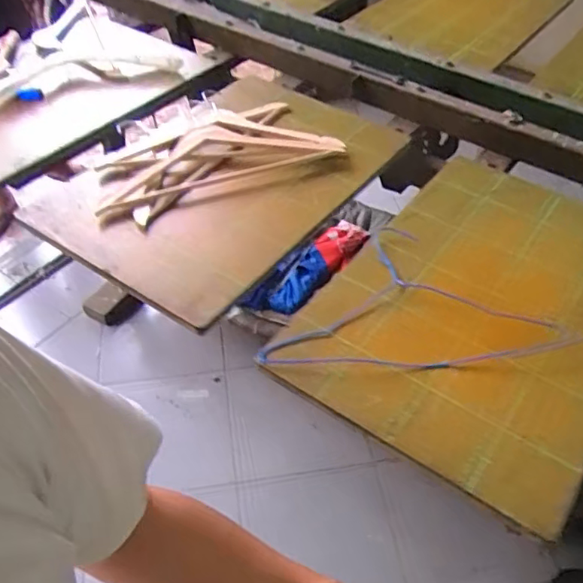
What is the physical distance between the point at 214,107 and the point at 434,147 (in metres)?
0.48

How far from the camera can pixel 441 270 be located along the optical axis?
0.84 metres

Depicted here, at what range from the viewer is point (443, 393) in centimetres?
70.7

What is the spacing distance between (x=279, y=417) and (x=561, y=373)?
112.9 cm

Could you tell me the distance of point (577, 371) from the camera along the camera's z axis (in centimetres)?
71.9

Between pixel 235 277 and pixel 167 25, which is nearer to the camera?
pixel 235 277

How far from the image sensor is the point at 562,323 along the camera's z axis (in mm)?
781

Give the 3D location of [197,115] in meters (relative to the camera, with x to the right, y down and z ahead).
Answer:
(-0.182, -0.340, 1.140)

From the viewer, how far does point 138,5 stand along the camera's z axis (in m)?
1.42

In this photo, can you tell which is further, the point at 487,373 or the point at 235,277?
the point at 235,277

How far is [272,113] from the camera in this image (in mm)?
1142

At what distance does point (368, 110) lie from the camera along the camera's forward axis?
3.988 ft

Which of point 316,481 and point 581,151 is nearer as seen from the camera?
point 581,151

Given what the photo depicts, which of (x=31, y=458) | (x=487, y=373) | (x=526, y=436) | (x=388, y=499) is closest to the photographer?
(x=31, y=458)

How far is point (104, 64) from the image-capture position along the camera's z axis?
1240 millimetres

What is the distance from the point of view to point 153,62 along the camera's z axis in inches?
49.97

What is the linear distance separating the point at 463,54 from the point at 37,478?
4.897 ft

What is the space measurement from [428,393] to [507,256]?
303 millimetres

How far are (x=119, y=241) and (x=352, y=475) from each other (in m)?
1.04

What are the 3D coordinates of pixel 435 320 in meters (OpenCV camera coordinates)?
(0.201, 0.040, 0.789)

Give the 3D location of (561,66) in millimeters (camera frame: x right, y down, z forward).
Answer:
(712, -590, 1526)

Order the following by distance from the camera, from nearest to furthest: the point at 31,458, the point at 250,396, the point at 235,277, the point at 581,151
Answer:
the point at 31,458 < the point at 235,277 < the point at 581,151 < the point at 250,396

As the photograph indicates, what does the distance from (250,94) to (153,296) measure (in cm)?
58.1
